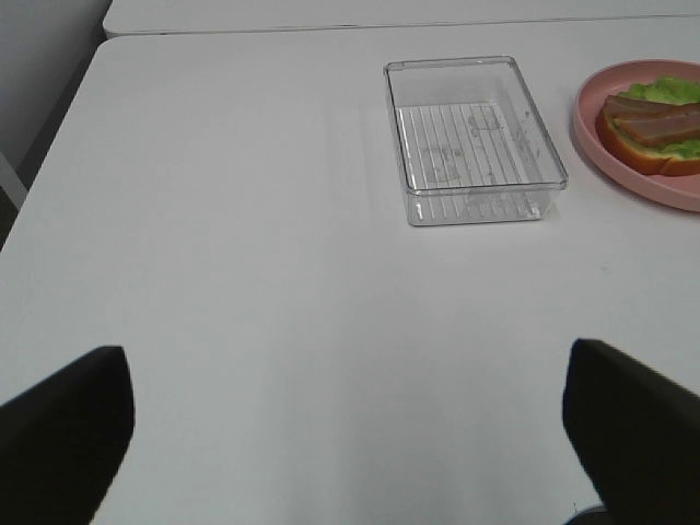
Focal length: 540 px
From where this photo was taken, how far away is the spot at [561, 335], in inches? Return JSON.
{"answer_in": 16.0}
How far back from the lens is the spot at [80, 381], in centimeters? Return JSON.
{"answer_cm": 9.9}
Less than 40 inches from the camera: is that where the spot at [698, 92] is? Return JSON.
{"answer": true}
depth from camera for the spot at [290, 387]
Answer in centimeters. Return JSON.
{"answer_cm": 38.2}
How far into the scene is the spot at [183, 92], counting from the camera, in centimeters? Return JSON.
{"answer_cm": 61.3}
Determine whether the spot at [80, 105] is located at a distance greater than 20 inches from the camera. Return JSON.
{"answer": true}
